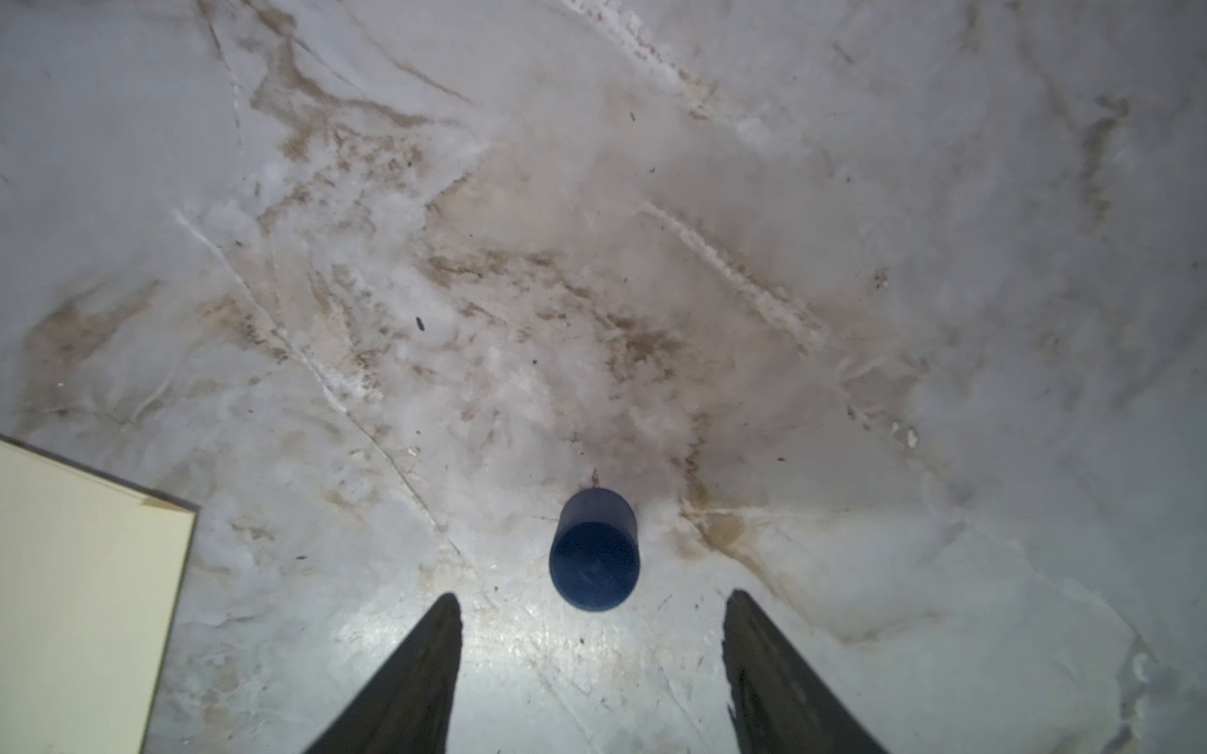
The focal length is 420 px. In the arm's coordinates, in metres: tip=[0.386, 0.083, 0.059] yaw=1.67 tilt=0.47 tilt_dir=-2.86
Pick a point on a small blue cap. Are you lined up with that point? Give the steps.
Small blue cap: at (595, 555)
Going straight down, the gripper lands at: (596, 575)
Error right in the picture ~ 0.000 m
Error up in the picture ~ 0.005 m
Picture right, in the arm's axes = (cos(yaw), sin(yaw)) = (cos(1.67), sin(1.67)) = (-0.099, 0.995)
Picture up, in the arm's axes = (-sin(yaw), cos(yaw)) = (-0.995, -0.099)
Move = error right * picture right + error up * picture up = 0.000 * (-0.099, 0.995) + 0.005 * (-0.995, -0.099) = (-0.005, 0.000) m
Goal = tip + move = (0.386, 0.083) + (-0.005, 0.000) = (0.381, 0.083) m
Length of the move = sqrt((-0.005)**2 + 0.000**2) = 0.005 m
Lined up (within 0.02 m)? 0.005 < 0.02, so yes
